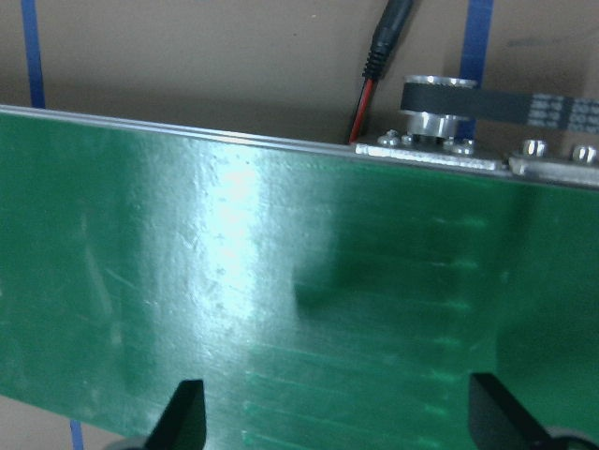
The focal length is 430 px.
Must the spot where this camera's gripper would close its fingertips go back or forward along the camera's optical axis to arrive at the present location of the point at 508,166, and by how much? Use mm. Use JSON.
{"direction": "back", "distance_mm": 21}

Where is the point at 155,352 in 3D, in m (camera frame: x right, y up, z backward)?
(-0.067, -0.058, -0.193)

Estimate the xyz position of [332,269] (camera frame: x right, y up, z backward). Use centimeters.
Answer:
(1.0, -1.8, -16.2)

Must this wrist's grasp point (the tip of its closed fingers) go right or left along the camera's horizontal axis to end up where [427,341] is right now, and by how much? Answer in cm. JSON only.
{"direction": "right", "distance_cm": 3.5}

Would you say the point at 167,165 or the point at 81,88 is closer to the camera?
the point at 167,165

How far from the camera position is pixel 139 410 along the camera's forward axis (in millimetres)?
207

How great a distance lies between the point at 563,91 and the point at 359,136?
90 millimetres

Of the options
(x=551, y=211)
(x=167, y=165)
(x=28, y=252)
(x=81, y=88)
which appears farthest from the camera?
(x=81, y=88)

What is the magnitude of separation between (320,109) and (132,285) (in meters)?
0.121

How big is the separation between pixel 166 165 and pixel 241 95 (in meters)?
0.073

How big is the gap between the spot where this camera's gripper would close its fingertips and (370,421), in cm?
3.1

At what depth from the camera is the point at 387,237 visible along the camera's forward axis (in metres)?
0.155

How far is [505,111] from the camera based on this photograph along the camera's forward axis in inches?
5.80

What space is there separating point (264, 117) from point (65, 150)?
0.093 meters

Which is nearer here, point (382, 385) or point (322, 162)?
point (322, 162)

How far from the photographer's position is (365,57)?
0.204 meters

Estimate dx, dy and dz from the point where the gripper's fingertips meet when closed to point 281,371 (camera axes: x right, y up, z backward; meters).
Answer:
(-0.021, -0.001, -0.018)

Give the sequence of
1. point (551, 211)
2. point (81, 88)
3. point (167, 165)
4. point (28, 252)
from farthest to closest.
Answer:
1. point (81, 88)
2. point (28, 252)
3. point (167, 165)
4. point (551, 211)

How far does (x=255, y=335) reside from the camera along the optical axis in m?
0.177

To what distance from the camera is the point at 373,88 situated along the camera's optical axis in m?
0.205

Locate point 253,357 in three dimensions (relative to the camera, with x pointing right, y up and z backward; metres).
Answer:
(-0.022, -0.056, -0.180)

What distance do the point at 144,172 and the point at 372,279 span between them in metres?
0.099

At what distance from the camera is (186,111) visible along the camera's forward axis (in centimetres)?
23.5

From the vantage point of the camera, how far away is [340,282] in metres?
0.163

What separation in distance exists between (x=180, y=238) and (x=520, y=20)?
0.170 m

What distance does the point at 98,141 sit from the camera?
0.177 meters

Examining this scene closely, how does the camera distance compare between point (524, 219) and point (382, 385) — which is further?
point (382, 385)
